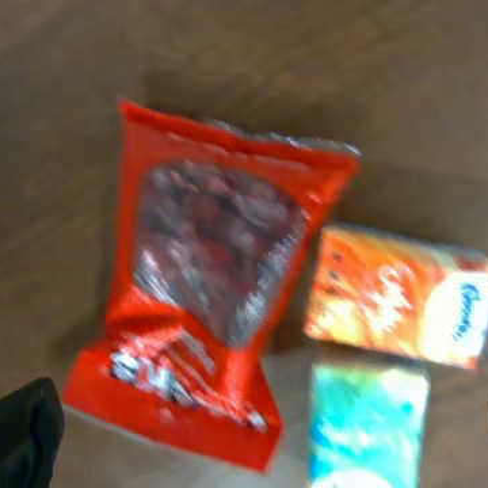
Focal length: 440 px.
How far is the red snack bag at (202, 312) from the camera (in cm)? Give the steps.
Physical size ≈ 15.0 cm
Edges: (175, 446), (239, 133)
Apparent size = √((239 - 175)² + (446 - 133)²) = 319 px
Distance from the camera = focal length × physical size / apparent size = 440 × 15.0 / 319 = 20.7 cm
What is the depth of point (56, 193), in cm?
24.0
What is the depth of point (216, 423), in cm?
21.3
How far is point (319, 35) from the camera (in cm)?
20.3
